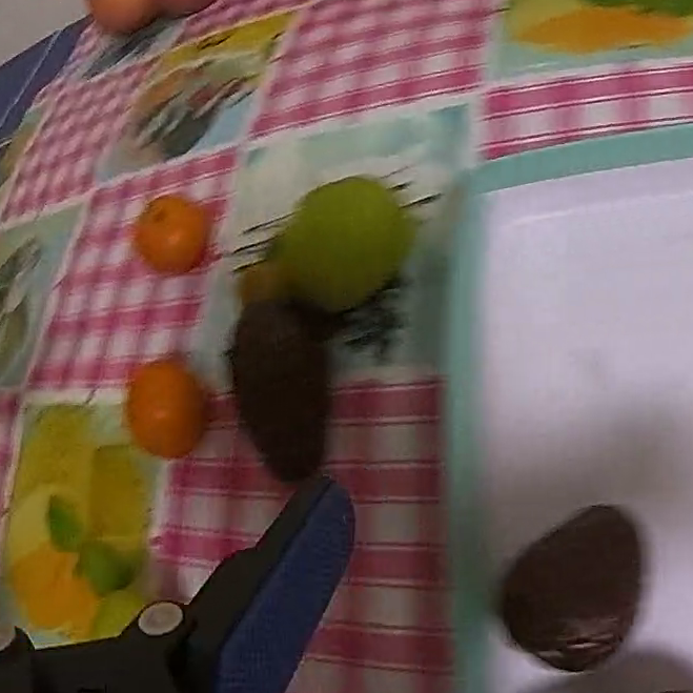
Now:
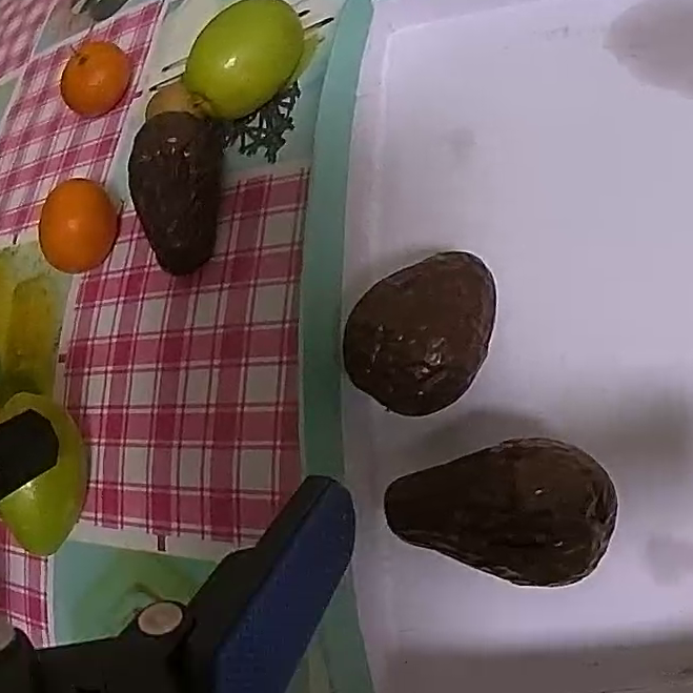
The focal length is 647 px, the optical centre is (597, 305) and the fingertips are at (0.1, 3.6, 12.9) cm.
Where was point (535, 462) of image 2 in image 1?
out of view
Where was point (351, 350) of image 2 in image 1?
[512, 617]
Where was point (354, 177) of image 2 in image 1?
[486, 404]
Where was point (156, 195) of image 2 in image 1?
[260, 395]
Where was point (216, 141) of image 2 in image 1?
[319, 335]
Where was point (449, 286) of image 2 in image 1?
[608, 561]
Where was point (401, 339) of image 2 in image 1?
[565, 615]
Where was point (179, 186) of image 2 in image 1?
[285, 389]
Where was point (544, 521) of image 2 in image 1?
out of view
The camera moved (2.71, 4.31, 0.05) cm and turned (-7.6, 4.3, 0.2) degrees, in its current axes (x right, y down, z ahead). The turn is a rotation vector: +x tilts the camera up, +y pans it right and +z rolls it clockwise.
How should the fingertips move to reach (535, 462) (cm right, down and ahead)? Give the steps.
In image 1: out of view, so can't triangulate
Estimated depth ≈ 13.3 cm
Right of the camera = (x − centre x) × depth ÷ focal length = (535 − 597) × 13.3 ÷ 647 = -1.3 cm
Down from the camera = (y − centre y) × depth ÷ focal length = (462 − 305) × 13.3 ÷ 647 = 3.2 cm
From the fingertips = (right, down, depth) − fingertips = (-1.3, 3.2, 13.3) − (0.1, 3.6, 12.9) = (-1.4, -0.4, 0.4) cm
Would the fingertips close on that exact spot? yes
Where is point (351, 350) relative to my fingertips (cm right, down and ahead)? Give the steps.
In image 1: (512, 617)
Lens distortion: too large to triangulate
Estimated depth ≈ 14.6 cm
Right of the camera ≈ -5.9 cm
Down from the camera ≈ 1.1 cm
From the fingertips = (right, down, depth) − fingertips = (-5.9, 1.1, 14.6) − (0.1, 3.6, 12.9) = (-6.0, -2.5, 1.7) cm
Would the fingertips close on that exact spot? no
